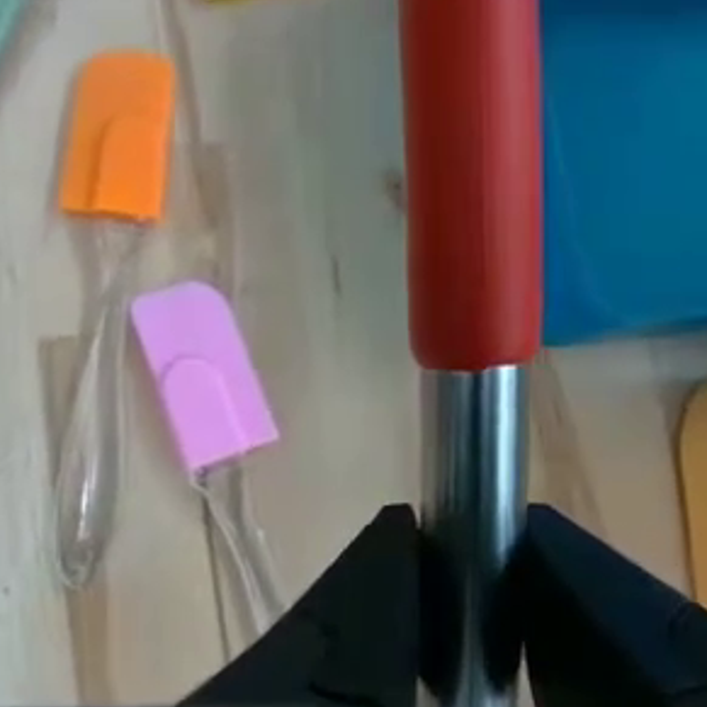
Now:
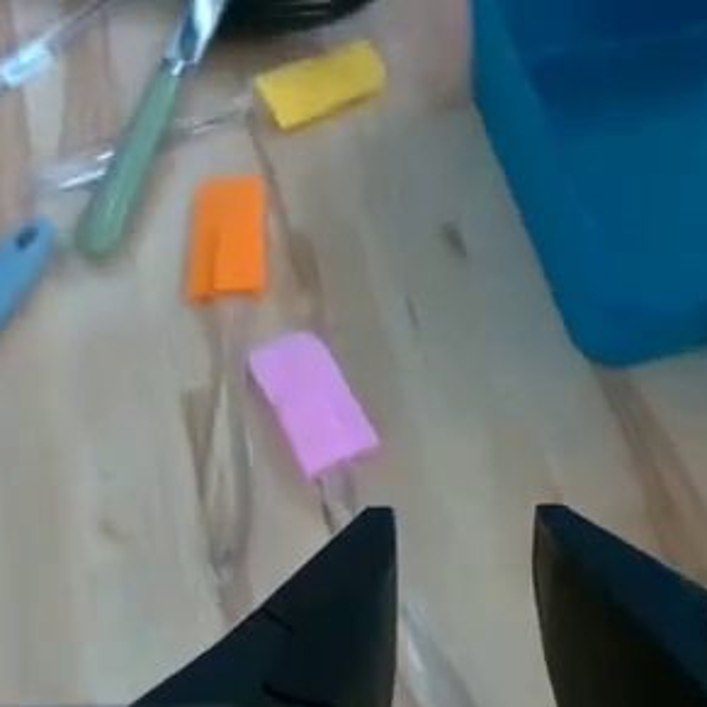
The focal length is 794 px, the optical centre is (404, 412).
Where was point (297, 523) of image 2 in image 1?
[169, 519]
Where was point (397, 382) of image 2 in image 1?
[309, 361]
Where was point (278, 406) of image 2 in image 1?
[162, 375]
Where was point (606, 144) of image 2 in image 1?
[583, 103]
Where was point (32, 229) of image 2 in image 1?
out of view
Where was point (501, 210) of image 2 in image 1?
hidden
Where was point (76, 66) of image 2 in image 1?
out of view
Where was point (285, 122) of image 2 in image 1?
out of view
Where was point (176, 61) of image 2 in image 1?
out of view
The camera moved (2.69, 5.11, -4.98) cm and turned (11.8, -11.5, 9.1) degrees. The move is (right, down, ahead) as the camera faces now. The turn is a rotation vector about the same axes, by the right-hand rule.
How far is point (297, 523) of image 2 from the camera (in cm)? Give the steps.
Same point in image 1: (169, 519)
Lens distortion: small
Without the rotation = (169, 519) rotated by (-11.8, 11.5, -9.1) degrees = (360, 710)
Disparity in y = 710 − 523 = 187 px
Pixels from centre = 710 − 412 = 298 px
Depth = (focal length × move down − pixels from centre × move ahead) / disparity = (794 × 5.11 − 298 × (-4.98)) / 187 = (4057.34 − (-1484.04)) / 187 = 5541.38 / 187 = 29.6 cm
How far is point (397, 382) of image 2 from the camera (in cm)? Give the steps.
Same point in image 1: (309, 361)
Lens distortion: small
Without the rotation = (309, 361) rotated by (-11.8, 11.5, -9.1) degrees = (475, 528)
Disparity in y = 528 − 382 = 146 px
Pixels from centre = 528 − 412 = 116 px
Depth = (focal length × move down − pixels from centre × move ahead) / disparity = (794 × 5.11 − 116 × (-4.98)) / 146 = (4057.34 − (-577.68)) / 146 = 4635.02 / 146 = 31.7 cm
